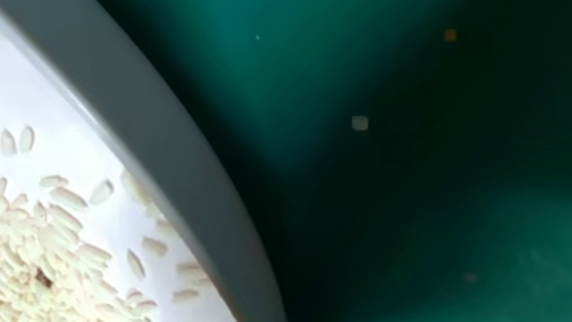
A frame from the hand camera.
> Give me the depth of pixel <132, 107>. Report lengths in centimetres.
approx. 6.6 centimetres
> I'd like the distance from the camera to pixel <155, 147>. Report lengths in centimetres.
approx. 6.6 centimetres
> Pixel <166, 7> to pixel <540, 301>, how far? Report lengths in centimetres.
approx. 6.6 centimetres
> Can you measure pixel <155, 147> to pixel <489, 158>? Report lengths in centimetres.
approx. 4.2 centimetres
> What's the 3D distance pixel <84, 28> to pixel <132, 107>? Report lengths in centimetres.
approx. 1.1 centimetres
